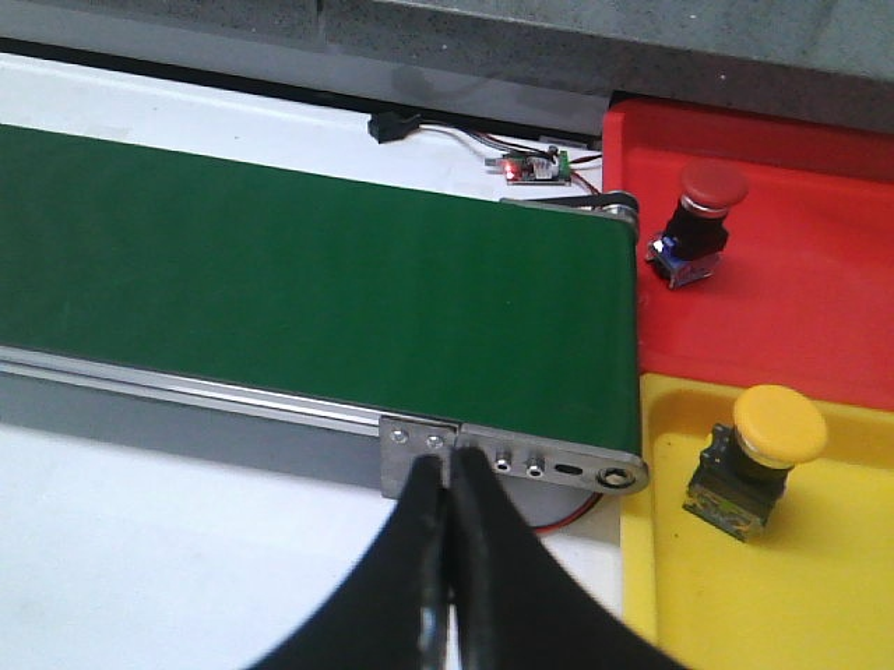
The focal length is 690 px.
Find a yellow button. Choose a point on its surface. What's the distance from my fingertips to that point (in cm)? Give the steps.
Where the fingertips would meet: at (460, 507), depth ≈ 11.7 cm
Yellow button: at (784, 432), depth ≈ 28.5 cm
Ahead = object depth − fingertip depth = 28.5 − 11.7 = 16.8 cm
Right of the fingertips ≈ 13.7 cm
Down from the fingertips ≈ 1.5 cm
Total distance = √(ahead² + right² + down²) = √(16.8² + 13.7² + 1.5²) = 21.7 cm
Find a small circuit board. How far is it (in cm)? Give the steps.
Location: (523, 168)
Edge pixels: (488, 166), (569, 166)
Size in the image = 569 − 488 = 81 px
Actual size ≈ 6.0 cm
Depth = focal length × actual size / size in the image = 690 × 6.0 / 81 = 51.1 cm
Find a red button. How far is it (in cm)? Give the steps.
Location: (713, 182)
Edge pixels: (682, 184), (748, 184)
Size in the image = 748 − 682 = 66 px
Actual size ≈ 3.6 cm
Depth = focal length × actual size / size in the image = 690 × 3.6 / 66 = 37.6 cm
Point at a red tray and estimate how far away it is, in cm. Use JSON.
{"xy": [792, 310], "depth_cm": 43.4}
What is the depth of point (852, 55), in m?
0.478
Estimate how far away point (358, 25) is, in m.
0.500
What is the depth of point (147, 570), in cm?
31.0
